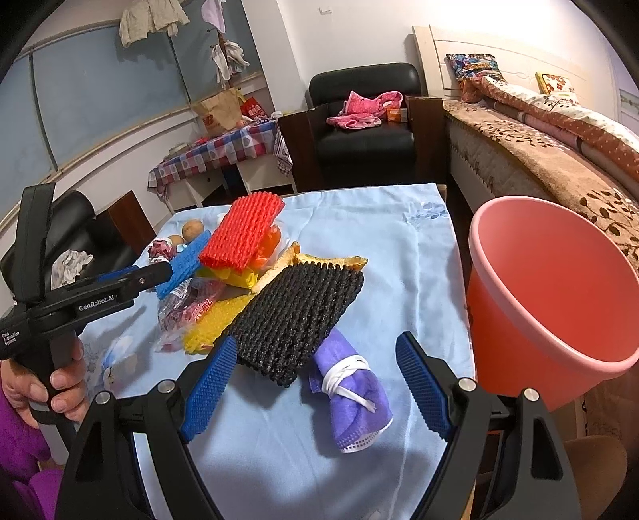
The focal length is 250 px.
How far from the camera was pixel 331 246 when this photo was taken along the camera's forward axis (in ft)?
0.874

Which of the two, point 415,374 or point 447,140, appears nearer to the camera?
point 415,374

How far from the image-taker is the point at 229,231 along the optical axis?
0.226 metres

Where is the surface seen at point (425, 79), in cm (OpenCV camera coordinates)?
(74.7, -133.1, 119.8)

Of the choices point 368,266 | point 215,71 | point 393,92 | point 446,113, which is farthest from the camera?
point 215,71

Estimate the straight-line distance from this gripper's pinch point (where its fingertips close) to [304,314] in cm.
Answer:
2.1

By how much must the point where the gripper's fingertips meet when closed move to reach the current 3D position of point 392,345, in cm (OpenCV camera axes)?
(5.2, 1.5, 3.4)

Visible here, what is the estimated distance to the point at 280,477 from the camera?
11.0 cm

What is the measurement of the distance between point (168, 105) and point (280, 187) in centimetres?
150.2

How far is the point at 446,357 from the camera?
138 mm

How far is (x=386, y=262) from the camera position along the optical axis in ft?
0.749

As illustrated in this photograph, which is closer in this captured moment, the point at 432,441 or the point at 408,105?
the point at 432,441

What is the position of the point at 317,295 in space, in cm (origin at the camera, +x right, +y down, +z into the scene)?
(0.0, 1.5, 15.7)

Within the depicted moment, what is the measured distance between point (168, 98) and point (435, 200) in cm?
252.8

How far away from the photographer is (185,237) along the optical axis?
348 millimetres

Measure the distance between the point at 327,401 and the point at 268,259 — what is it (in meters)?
0.145

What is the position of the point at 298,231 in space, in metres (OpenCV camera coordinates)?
(-0.023, -0.050, 0.301)

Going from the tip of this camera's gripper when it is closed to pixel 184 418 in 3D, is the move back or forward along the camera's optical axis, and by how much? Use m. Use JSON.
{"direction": "back", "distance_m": 0.071}

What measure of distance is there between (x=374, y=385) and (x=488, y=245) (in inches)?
6.98

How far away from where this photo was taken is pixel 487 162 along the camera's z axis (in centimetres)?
61.2

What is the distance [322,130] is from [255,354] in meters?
1.465

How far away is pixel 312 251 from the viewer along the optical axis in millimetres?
266

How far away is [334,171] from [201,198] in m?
1.176

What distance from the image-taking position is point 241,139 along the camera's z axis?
4.298 ft

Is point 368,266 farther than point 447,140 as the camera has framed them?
No

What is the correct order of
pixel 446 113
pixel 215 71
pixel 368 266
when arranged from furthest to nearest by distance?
1. pixel 215 71
2. pixel 446 113
3. pixel 368 266

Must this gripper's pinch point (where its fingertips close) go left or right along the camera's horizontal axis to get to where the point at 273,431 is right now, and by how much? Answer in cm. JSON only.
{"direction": "left", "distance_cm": 3.0}
